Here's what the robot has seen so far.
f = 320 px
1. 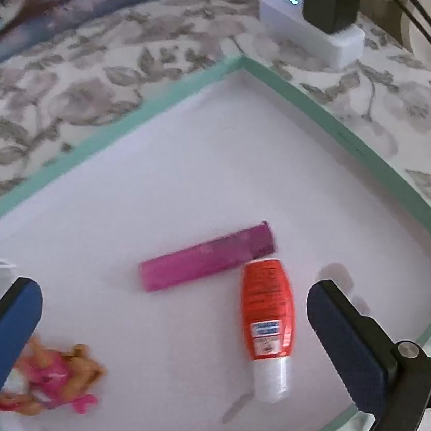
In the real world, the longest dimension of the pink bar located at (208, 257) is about 3 inches.
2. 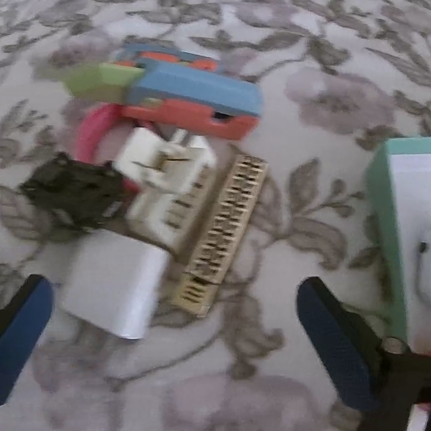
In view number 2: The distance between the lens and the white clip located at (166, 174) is 5 inches.
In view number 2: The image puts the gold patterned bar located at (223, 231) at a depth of 5 inches.
